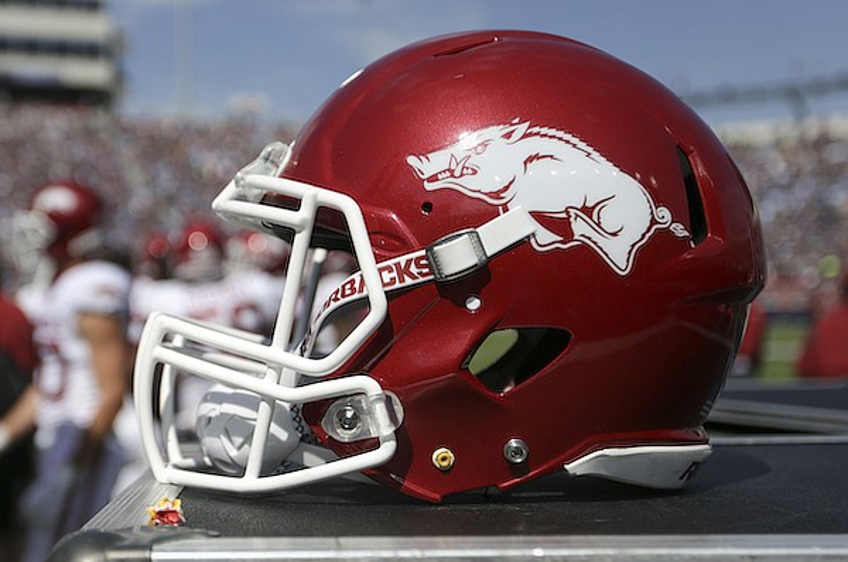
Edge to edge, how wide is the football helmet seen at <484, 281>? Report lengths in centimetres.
23.9cm
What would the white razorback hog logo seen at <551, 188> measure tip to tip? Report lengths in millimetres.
154mm
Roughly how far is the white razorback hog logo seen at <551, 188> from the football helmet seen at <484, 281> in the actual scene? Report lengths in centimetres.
6.1cm
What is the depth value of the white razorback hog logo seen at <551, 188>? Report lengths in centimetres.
80.7cm
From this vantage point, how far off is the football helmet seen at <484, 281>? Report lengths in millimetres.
804mm
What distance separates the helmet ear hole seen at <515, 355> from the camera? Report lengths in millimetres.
917mm
